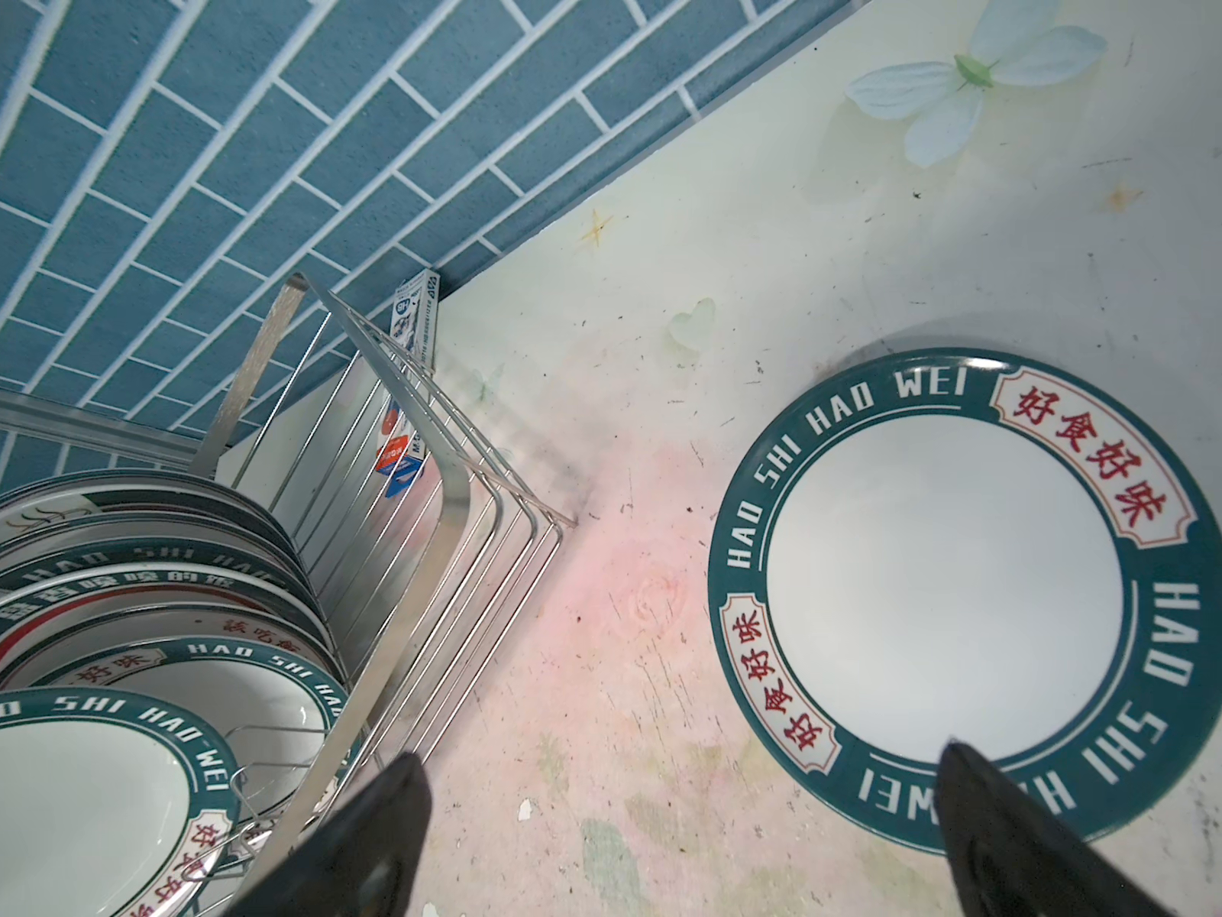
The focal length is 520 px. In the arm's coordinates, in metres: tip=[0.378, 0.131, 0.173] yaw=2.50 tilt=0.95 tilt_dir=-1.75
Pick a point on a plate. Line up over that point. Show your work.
Plate: pixel (971, 575)
Spot straight below the gripper: (864, 721)
Error right in the image ~ 0.049 m
Error up in the image ~ 0.053 m
Image right, in the arm's axes = (cos(yaw), sin(yaw)) = (cos(2.50), sin(2.50)) = (-0.801, 0.598)
Image up, in the arm's axes = (-sin(yaw), cos(yaw)) = (-0.598, -0.801)
Move = error right * image right + error up * image up = 0.049 * (-0.801, 0.598) + 0.053 * (-0.598, -0.801) = (-0.071, -0.013) m
New position = tip + move = (0.378, 0.131) + (-0.071, -0.013) = (0.307, 0.118) m
Length of the move = sqrt((-0.071)**2 + (-0.013)**2) = 0.072 m
Lined up before moving (within 0.02 m)? 0.072 >= 0.02, so no
